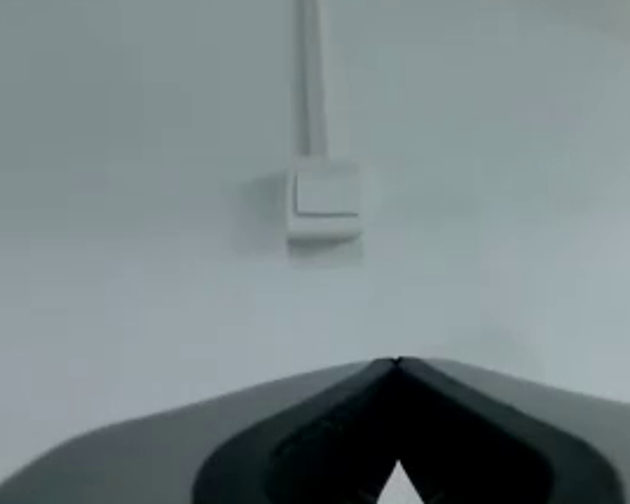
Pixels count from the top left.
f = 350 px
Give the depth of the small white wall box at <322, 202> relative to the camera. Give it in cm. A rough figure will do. approx. 37 centimetres
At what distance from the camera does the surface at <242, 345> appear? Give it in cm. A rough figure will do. approx. 38 centimetres
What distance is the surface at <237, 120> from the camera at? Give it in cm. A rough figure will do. approx. 42 centimetres
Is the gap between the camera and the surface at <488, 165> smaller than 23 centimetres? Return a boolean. false
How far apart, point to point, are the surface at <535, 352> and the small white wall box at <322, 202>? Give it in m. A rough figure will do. approx. 0.35 metres
